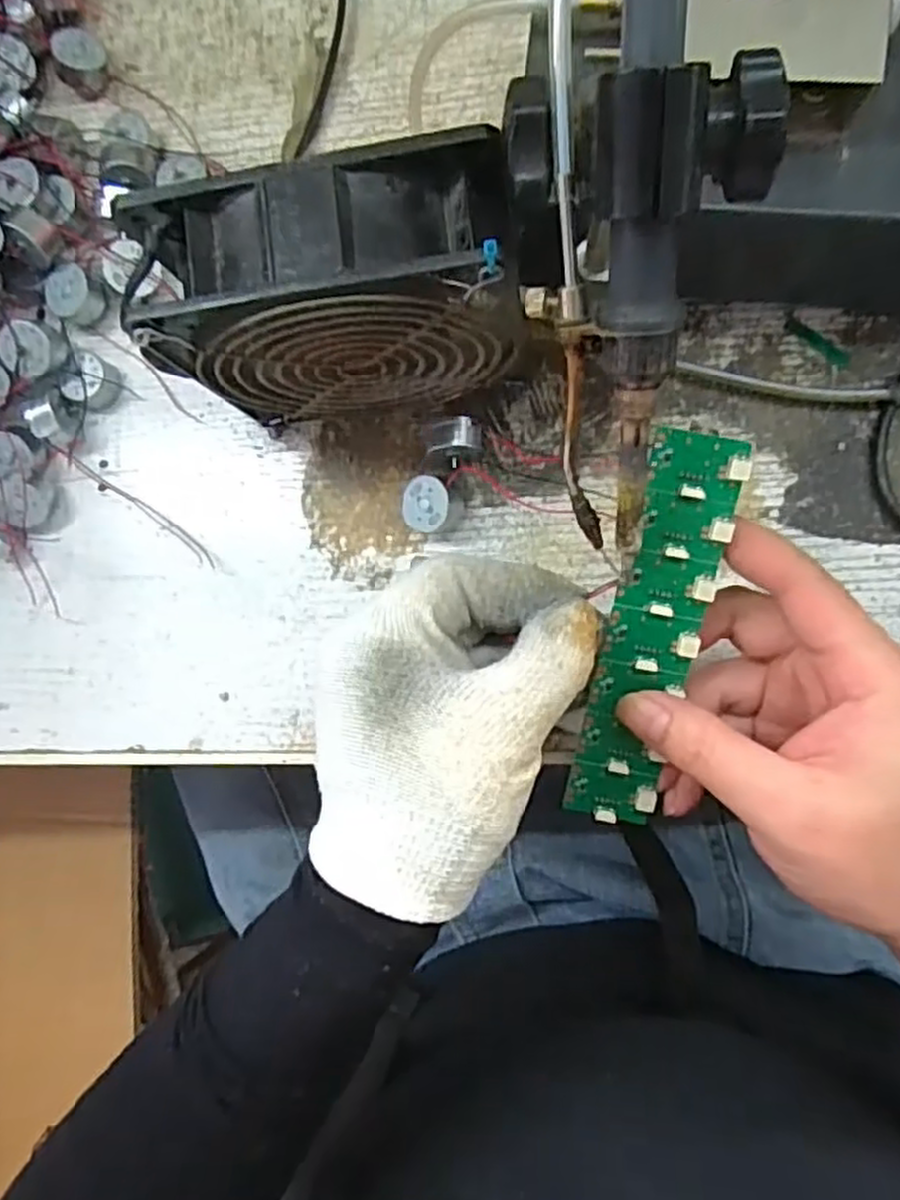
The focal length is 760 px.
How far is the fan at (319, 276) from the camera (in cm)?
27.7
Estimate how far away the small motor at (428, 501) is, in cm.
32.4
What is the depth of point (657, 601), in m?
0.252
